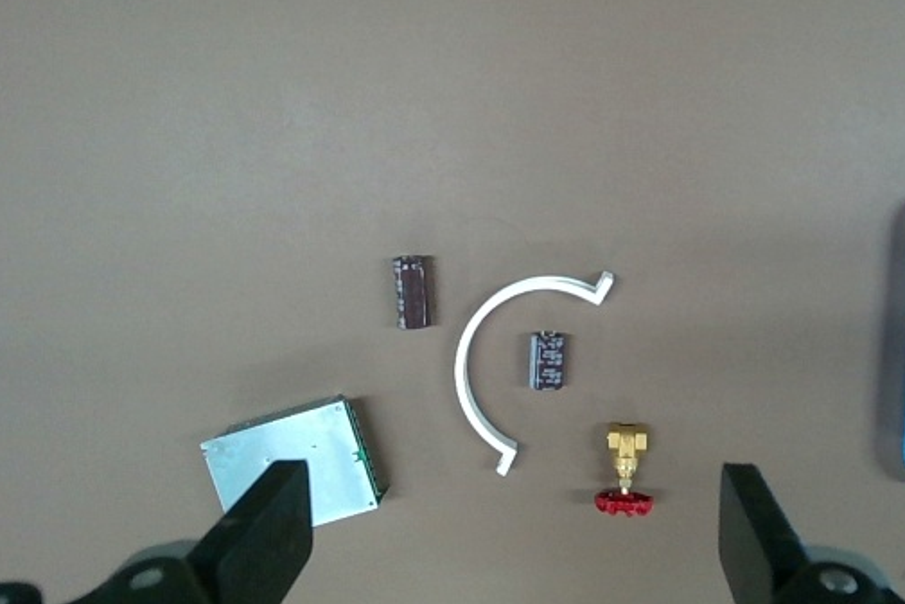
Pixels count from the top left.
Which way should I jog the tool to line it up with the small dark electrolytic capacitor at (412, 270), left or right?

left

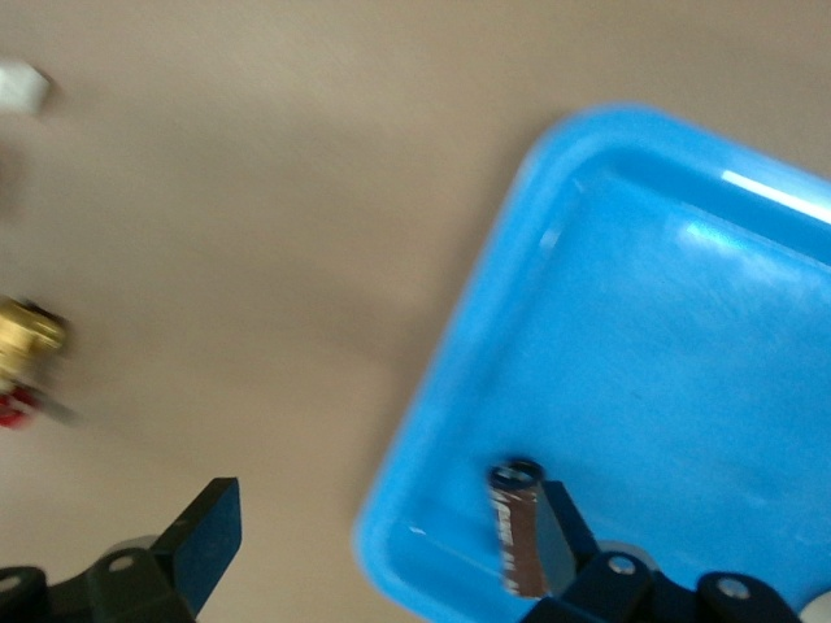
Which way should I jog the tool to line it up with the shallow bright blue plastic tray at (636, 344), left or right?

right

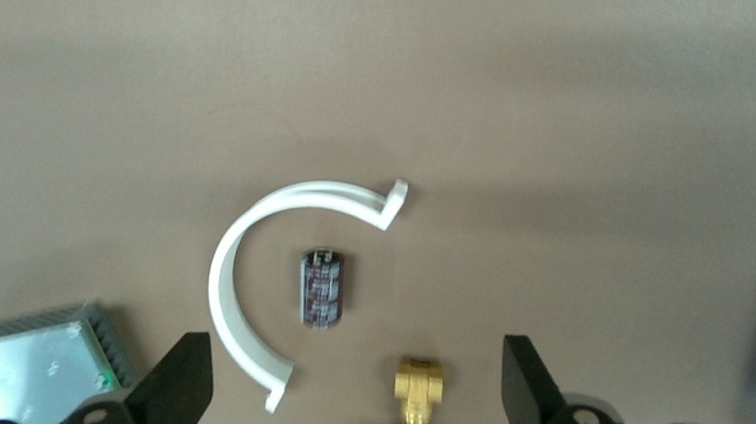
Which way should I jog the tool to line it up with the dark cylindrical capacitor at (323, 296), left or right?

left

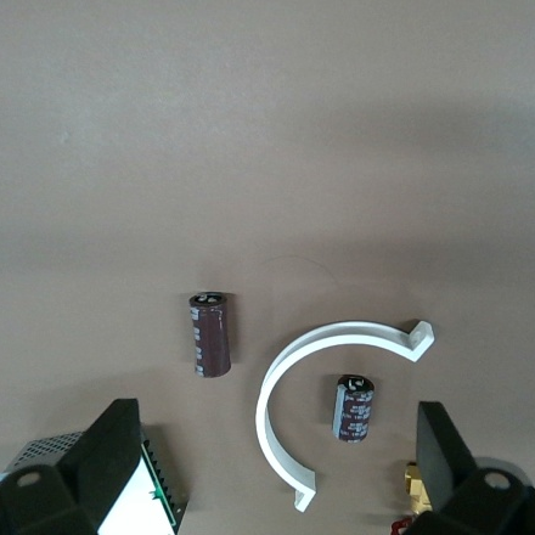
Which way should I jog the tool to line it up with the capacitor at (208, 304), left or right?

left

